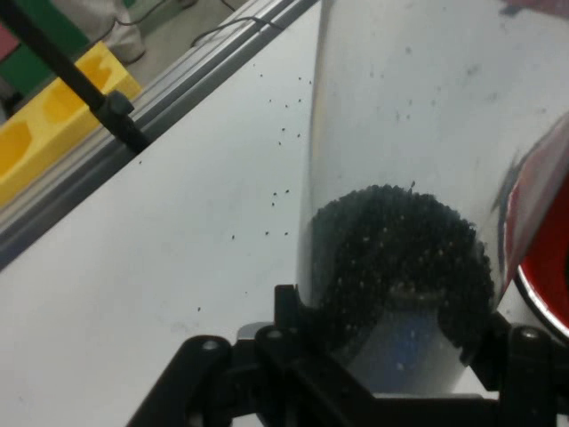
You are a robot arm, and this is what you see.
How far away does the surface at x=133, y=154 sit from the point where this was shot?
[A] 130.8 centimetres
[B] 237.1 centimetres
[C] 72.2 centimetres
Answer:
C
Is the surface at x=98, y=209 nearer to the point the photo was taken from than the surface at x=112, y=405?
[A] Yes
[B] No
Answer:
B
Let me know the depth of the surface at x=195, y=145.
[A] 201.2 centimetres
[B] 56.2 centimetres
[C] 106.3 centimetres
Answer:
B
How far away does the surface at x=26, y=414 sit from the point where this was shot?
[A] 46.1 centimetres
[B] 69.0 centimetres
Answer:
A
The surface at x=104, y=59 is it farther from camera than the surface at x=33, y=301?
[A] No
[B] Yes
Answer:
B
